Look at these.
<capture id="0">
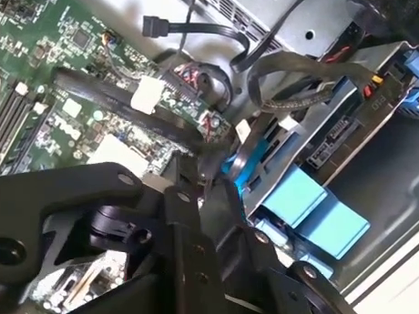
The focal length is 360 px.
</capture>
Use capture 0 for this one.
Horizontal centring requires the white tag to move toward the right.
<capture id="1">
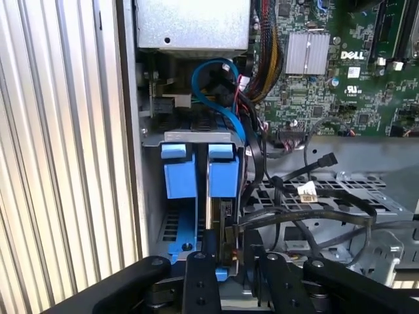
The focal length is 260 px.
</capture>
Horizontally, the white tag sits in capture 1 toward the right.
